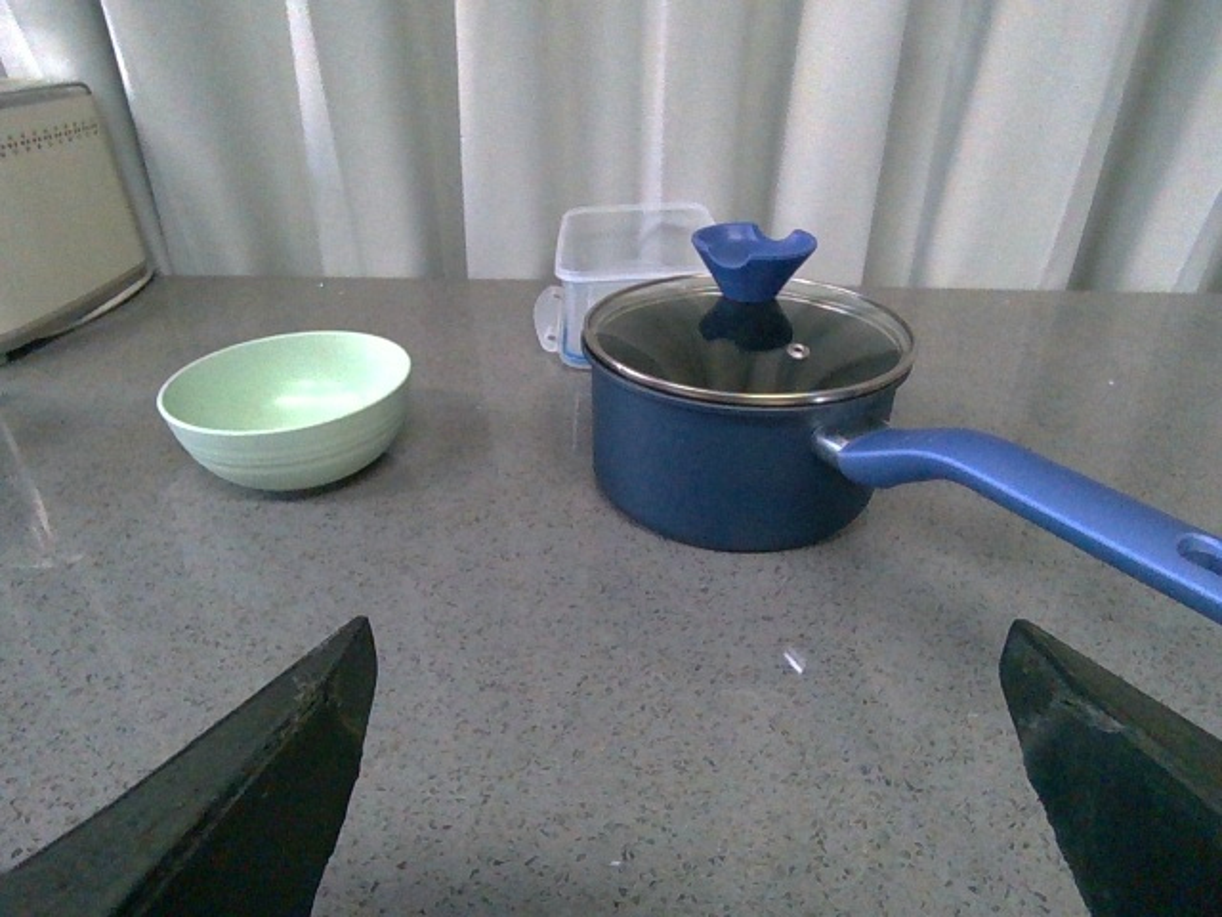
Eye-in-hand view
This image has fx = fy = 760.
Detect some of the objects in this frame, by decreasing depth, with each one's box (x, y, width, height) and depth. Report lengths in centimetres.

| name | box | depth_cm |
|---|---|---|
| clear plastic container | [535, 203, 179, 166] | 74.2 |
| light green bowl | [157, 331, 254, 160] | 49.1 |
| blue pot with lid | [582, 224, 640, 399] | 33.6 |

